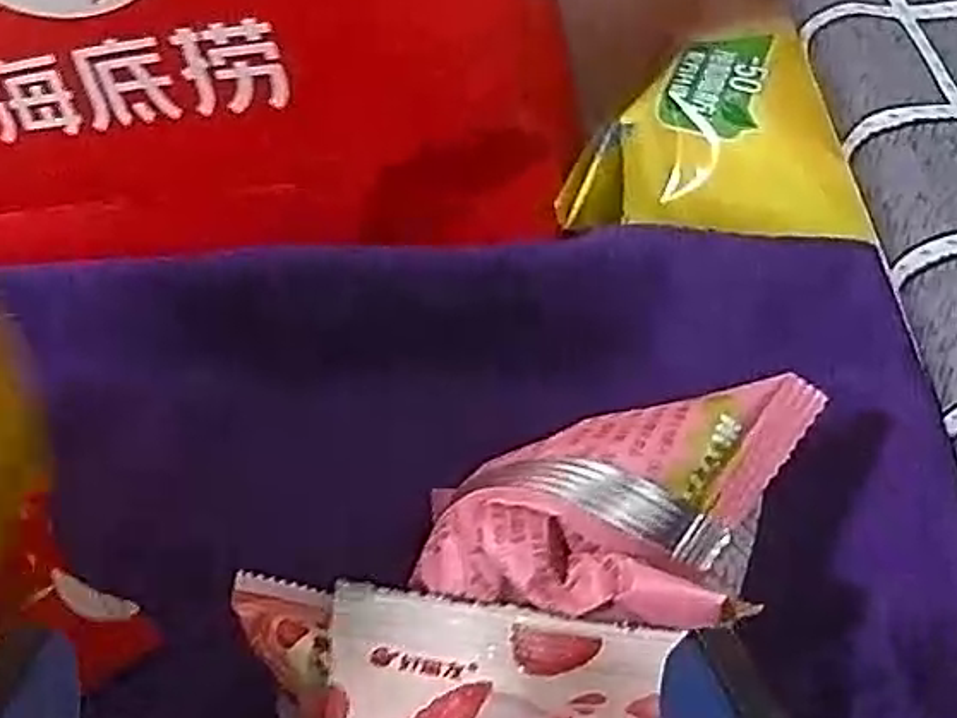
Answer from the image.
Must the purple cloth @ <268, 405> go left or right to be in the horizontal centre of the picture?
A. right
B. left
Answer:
A. right
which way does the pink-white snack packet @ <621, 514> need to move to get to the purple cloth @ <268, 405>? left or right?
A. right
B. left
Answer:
B. left
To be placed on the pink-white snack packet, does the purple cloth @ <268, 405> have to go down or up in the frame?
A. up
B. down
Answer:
B. down
